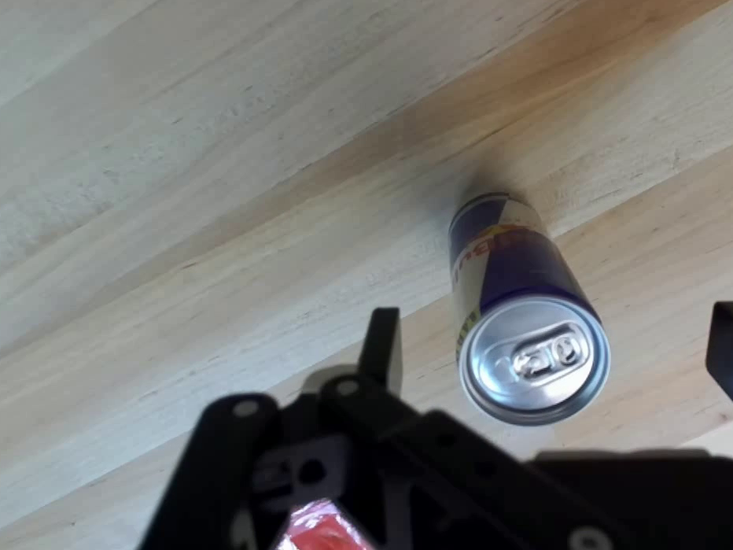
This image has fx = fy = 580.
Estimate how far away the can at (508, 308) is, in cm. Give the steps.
True size ≈ 4.4 cm
Endpoints: (456, 312), (590, 303)
Apparent size = √((590 − 456)² + (312 − 303)²) = 134 px
Distance = focal length × true size ÷ apparent size = 580 × 4.4 ÷ 134 = 19.0 cm
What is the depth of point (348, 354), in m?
0.337
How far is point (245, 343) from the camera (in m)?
0.333
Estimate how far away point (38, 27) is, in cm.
27.0
